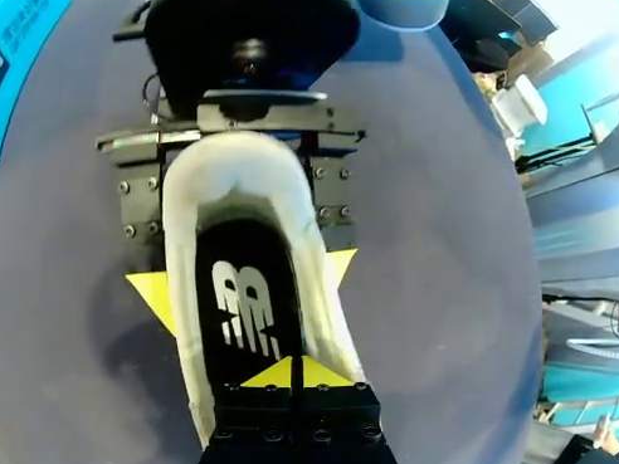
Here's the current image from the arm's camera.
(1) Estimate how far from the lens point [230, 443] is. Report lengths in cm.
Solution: approximately 5.6 centimeters
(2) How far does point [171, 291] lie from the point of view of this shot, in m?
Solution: approximately 0.088 meters
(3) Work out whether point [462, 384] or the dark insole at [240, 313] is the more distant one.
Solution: point [462, 384]
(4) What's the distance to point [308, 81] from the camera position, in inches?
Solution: approximately 4.0 inches
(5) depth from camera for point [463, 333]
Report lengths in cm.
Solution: approximately 21.5 centimeters
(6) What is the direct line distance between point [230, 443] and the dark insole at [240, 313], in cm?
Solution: approximately 8.0 centimeters
